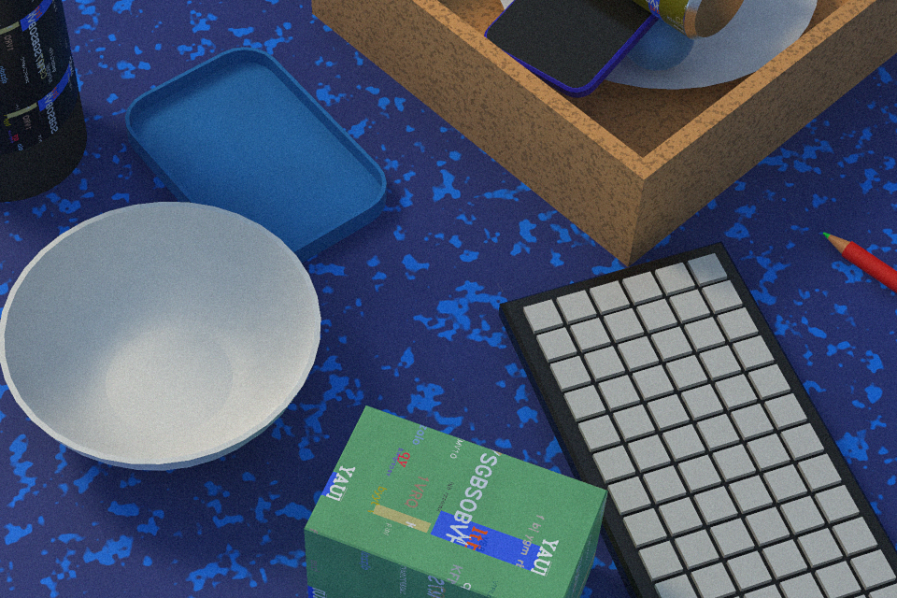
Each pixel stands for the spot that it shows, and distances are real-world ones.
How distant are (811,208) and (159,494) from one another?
397 mm

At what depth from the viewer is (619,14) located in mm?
1044

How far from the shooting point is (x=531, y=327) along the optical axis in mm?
969

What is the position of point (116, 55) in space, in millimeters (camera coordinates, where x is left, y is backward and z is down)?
(196, -1092, -144)

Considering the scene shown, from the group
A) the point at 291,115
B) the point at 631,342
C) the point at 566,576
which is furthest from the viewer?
the point at 291,115

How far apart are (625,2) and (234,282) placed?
276mm

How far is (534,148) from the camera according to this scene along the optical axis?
1.014 metres

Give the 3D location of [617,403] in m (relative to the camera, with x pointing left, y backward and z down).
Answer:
(-0.086, -0.940, 0.053)

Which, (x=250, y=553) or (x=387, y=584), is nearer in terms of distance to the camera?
(x=387, y=584)

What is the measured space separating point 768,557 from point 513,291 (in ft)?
0.677

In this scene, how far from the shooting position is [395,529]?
83.1 cm

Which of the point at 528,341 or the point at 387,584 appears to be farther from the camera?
the point at 528,341

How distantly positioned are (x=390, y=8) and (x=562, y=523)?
0.349 meters

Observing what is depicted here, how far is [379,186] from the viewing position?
3.400 feet

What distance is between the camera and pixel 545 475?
85.0cm

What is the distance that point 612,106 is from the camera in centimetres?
107.7

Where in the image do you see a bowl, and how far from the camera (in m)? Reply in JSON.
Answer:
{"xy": [160, 334], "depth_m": 0.972}

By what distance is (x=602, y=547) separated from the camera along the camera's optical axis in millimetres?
911
